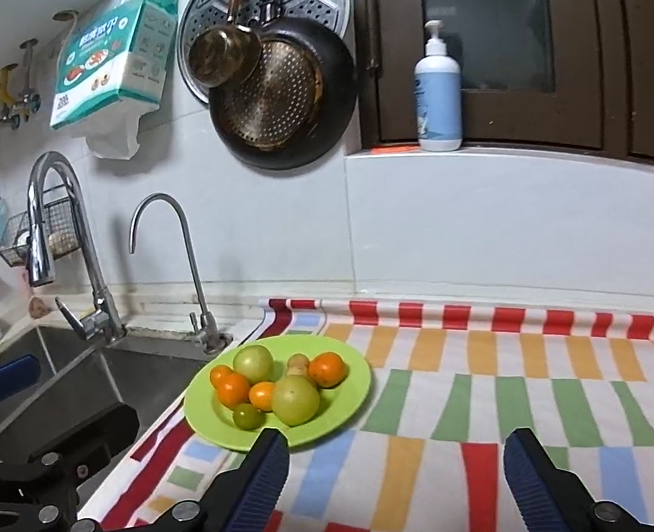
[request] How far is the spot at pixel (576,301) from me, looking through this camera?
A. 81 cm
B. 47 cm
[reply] B.
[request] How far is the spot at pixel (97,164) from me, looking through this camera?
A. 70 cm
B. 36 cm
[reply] A.
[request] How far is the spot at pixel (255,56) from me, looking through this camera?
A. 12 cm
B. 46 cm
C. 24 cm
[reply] B.
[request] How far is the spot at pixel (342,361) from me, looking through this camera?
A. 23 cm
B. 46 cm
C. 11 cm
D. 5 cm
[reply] B.
